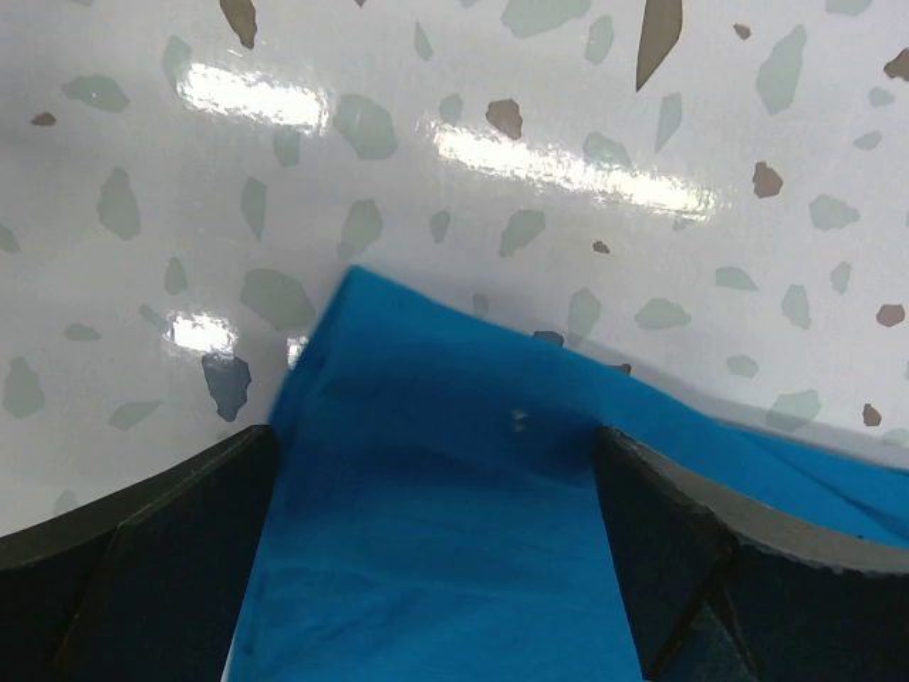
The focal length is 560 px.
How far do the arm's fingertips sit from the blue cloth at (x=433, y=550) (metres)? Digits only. 0.044
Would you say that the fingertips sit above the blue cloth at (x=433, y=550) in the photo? yes
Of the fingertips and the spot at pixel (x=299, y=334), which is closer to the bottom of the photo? the fingertips
